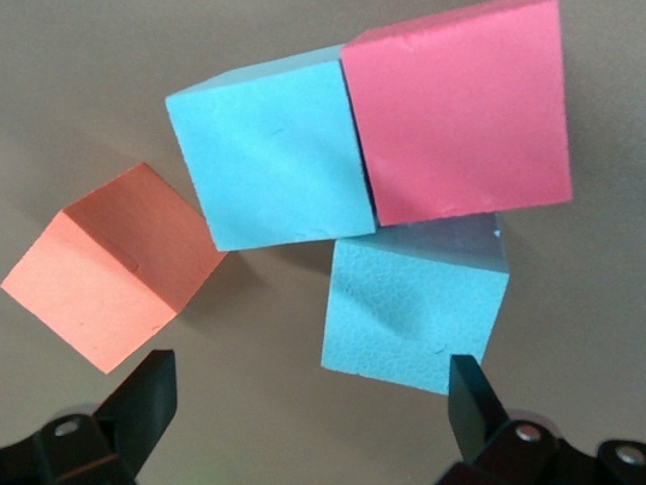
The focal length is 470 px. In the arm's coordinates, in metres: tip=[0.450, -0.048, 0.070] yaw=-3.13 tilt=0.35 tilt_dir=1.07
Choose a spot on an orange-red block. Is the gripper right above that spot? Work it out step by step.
Orange-red block: at (124, 257)
Going straight down, the gripper lands at: (323, 344)
Offset right in the image ~ -0.084 m
Offset up in the image ~ 0.030 m
Image right, in the arm's axes = (cos(yaw), sin(yaw)) = (cos(-3.13), sin(-3.13)) = (-1.000, -0.012)
Image up, in the arm's axes = (-sin(yaw), cos(yaw)) = (0.012, -1.000)
Move = offset right * image right + offset up * image up = -0.084 * (-1.000, -0.012) + 0.030 * (0.012, -1.000) = (0.084, -0.029) m
New position = tip + move = (0.450, -0.048) + (0.084, -0.029) = (0.534, -0.077) m
Length of the move = sqrt(0.084**2 + (-0.029)**2) = 0.089 m
Lined up (within 0.02 m)? 0.089 >= 0.02, so no
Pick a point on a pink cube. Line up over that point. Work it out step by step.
Pink cube: at (456, 91)
Going straight down, the gripper lands at: (323, 344)
Offset right in the image ~ 0.043 m
Offset up in the image ~ 0.098 m
Image right, in the arm's axes = (cos(yaw), sin(yaw)) = (cos(-3.13), sin(-3.13)) = (-1.000, -0.012)
Image up, in the arm's axes = (-sin(yaw), cos(yaw)) = (0.012, -1.000)
Move = offset right * image right + offset up * image up = 0.043 * (-1.000, -0.012) + 0.098 * (0.012, -1.000) = (-0.042, -0.099) m
New position = tip + move = (0.450, -0.048) + (-0.042, -0.099) = (0.408, -0.147) m
Length of the move = sqrt((-0.042)**2 + (-0.099)**2) = 0.108 m
Lined up to begin with (within 0.02 m)? 0.108 >= 0.02, so no
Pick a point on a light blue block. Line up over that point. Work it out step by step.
Light blue block: at (264, 131)
Going straight down, the gripper lands at: (323, 344)
Offset right in the image ~ -0.016 m
Offset up in the image ~ 0.084 m
Image right, in the arm's axes = (cos(yaw), sin(yaw)) = (cos(-3.13), sin(-3.13)) = (-1.000, -0.012)
Image up, in the arm's axes = (-sin(yaw), cos(yaw)) = (0.012, -1.000)
Move = offset right * image right + offset up * image up = -0.016 * (-1.000, -0.012) + 0.084 * (0.012, -1.000) = (0.017, -0.084) m
New position = tip + move = (0.450, -0.048) + (0.017, -0.084) = (0.467, -0.132) m
Length of the move = sqrt(0.017**2 + (-0.084)**2) = 0.086 m
Lined up to begin with (within 0.02 m)? 0.086 >= 0.02, so no
